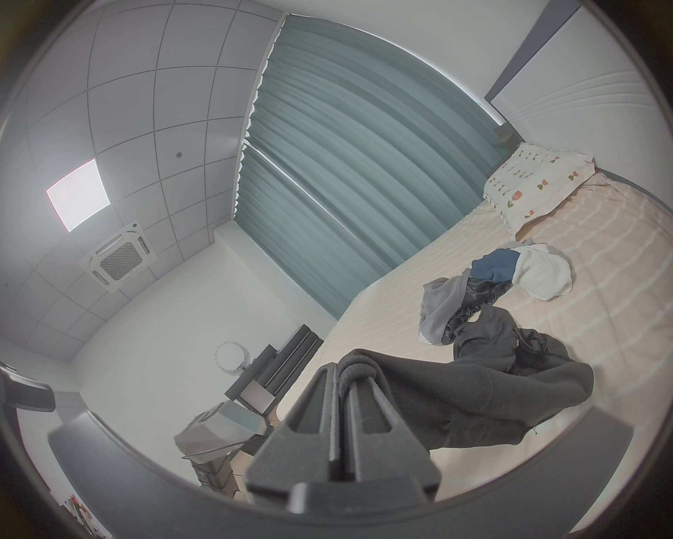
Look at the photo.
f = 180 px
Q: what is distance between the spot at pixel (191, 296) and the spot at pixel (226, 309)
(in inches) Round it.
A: around 27 inches
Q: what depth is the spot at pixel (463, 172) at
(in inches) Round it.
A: around 45 inches
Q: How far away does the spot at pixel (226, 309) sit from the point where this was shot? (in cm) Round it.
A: around 283 centimeters
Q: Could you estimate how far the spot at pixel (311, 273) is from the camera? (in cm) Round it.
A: around 288 centimeters
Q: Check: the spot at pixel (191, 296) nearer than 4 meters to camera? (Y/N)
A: Y
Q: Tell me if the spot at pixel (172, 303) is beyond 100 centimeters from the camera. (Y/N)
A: Y
